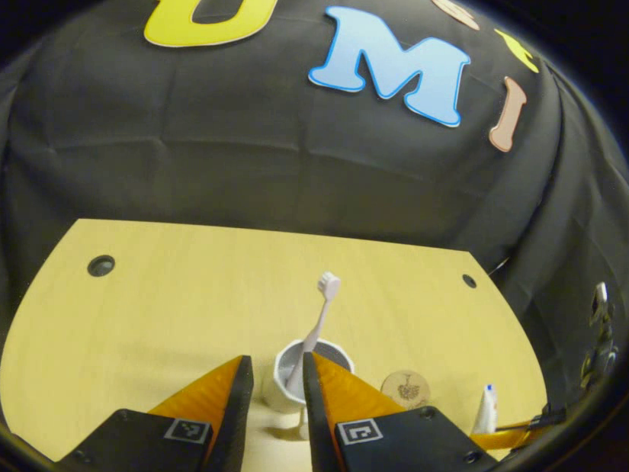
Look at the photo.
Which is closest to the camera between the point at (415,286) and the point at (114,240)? Closer: the point at (114,240)
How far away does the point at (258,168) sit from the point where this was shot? The depth is 511 mm.
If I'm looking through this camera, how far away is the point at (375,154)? Close to 550 mm.
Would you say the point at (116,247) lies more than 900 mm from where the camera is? no
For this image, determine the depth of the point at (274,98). 431 mm from the camera.
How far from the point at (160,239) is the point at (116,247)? Approximately 104 mm.
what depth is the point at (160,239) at The camera is 446 mm from the point at (160,239).
